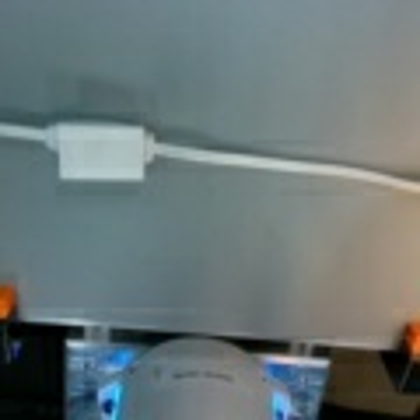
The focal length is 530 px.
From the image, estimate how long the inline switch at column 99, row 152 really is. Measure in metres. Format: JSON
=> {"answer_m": 0.050}
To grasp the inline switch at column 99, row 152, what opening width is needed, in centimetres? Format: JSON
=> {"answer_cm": 3.0}
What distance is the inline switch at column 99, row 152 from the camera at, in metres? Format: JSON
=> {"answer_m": 0.282}
